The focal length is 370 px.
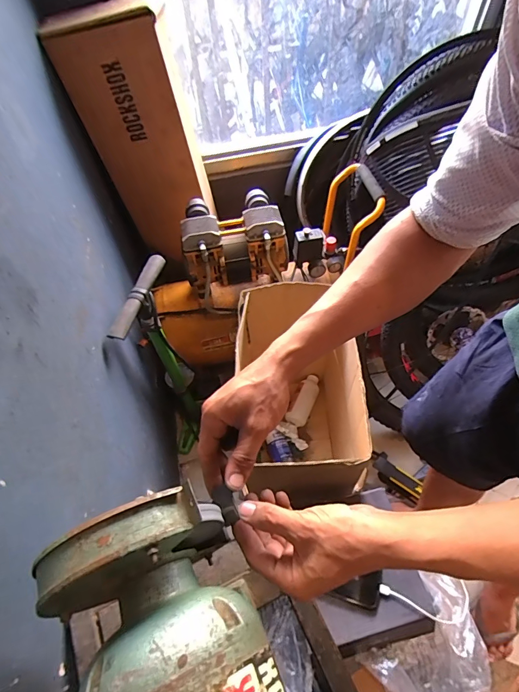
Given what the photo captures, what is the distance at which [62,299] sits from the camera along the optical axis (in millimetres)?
590

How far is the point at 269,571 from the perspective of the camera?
0.325 m

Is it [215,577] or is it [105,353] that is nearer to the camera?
[215,577]

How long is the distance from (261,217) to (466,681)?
1.066 metres

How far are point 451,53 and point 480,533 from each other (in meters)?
1.124

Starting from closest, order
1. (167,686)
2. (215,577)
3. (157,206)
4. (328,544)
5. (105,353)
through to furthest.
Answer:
(167,686) → (328,544) → (215,577) → (105,353) → (157,206)

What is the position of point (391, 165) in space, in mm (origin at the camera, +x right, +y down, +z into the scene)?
(328, -448, 919)

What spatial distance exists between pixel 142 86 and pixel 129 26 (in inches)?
4.37

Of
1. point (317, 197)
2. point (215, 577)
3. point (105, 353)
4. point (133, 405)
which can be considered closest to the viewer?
point (215, 577)

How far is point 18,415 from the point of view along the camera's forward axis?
16.03 inches

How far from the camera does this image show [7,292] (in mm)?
438

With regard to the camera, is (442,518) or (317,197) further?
(317,197)

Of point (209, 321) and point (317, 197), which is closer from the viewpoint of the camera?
point (209, 321)

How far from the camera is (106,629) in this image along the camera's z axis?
0.404 meters

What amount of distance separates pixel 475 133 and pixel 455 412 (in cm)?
46.3

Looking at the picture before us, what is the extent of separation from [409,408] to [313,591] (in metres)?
0.589

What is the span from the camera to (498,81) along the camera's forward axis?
257mm

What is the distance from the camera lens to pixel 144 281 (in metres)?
0.807

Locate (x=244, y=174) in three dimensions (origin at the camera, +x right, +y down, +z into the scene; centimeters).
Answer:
(-5.1, -57.8, 125.4)

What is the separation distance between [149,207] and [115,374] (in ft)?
1.871

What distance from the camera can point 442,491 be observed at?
0.840m

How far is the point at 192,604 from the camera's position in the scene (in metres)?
0.271

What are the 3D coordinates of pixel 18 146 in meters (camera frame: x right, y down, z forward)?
(-0.364, -0.302, 0.561)
